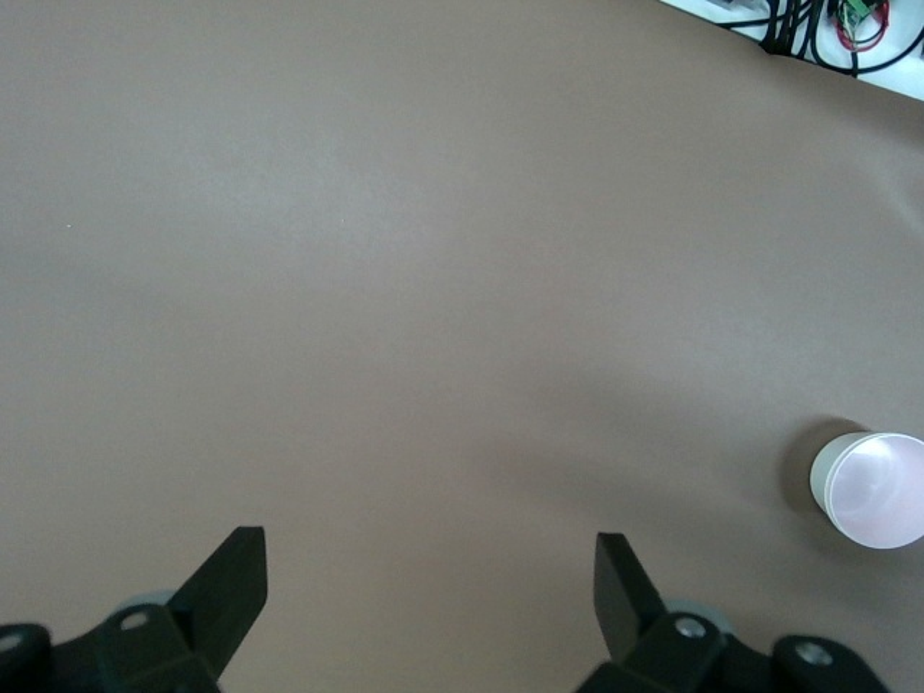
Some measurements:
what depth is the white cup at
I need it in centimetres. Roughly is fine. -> 57
